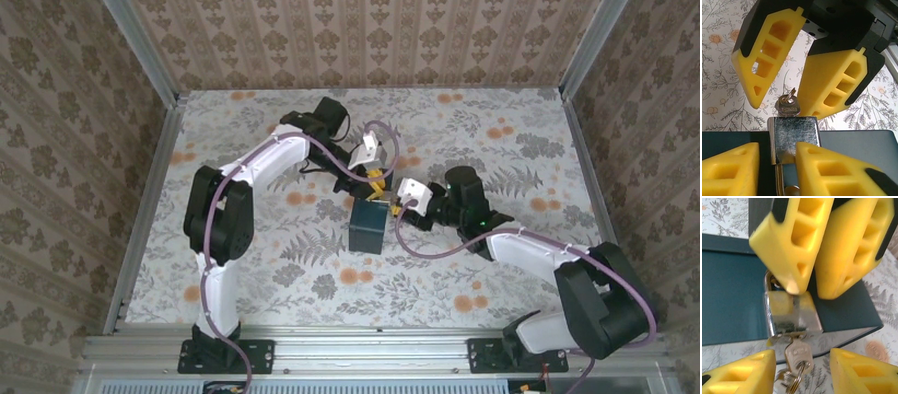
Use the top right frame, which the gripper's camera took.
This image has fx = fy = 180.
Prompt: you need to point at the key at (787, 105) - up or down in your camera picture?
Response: It's up.

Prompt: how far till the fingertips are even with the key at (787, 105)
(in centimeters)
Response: The key at (787, 105) is 2.5 centimetres ahead.

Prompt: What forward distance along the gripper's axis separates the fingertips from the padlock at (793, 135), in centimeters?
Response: The padlock at (793, 135): 0.7 centimetres.

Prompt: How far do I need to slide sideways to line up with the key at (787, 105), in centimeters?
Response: Approximately 0.6 centimetres right.

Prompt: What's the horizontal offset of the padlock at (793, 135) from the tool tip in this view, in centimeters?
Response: Estimate: 0.9 centimetres right.

